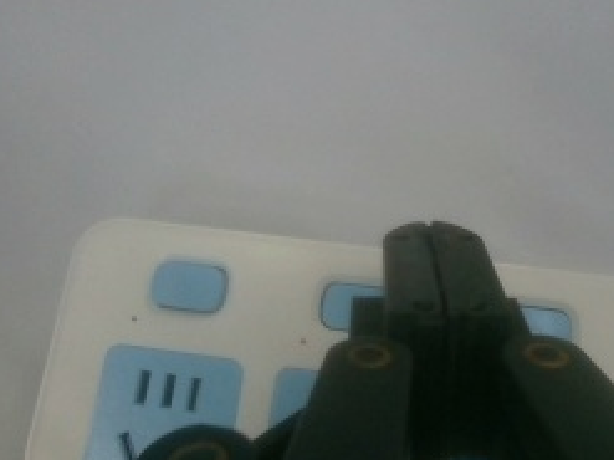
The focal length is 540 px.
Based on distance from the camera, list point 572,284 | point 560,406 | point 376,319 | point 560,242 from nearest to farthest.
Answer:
1. point 560,406
2. point 376,319
3. point 572,284
4. point 560,242

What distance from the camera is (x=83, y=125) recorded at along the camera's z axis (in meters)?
0.185

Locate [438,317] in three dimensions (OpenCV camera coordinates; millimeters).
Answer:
(19, 13, 77)

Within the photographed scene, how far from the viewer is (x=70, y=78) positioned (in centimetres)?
18.9

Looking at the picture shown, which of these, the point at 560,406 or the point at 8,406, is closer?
the point at 560,406

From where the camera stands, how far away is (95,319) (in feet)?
0.461

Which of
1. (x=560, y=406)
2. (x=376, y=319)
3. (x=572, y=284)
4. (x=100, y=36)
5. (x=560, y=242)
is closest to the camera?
(x=560, y=406)

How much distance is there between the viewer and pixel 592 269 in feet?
0.496

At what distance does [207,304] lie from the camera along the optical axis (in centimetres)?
13.6

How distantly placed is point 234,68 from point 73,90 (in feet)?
0.176

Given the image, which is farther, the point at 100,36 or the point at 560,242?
the point at 100,36

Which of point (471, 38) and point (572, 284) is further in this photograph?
point (471, 38)

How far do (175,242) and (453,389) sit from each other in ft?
0.284

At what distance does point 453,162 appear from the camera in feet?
0.538

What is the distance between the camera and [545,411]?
0.057 metres

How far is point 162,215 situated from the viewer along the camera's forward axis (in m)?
0.175

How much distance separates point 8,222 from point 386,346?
0.152m

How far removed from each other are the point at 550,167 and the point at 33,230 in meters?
0.162

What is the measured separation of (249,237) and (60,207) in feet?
0.249

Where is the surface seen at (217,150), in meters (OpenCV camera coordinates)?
(-0.027, -0.025, 0.177)

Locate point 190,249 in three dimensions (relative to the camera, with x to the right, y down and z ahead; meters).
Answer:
(-0.028, 0.005, 0.140)

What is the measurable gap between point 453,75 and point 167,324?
11.3cm

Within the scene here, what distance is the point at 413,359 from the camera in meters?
0.077
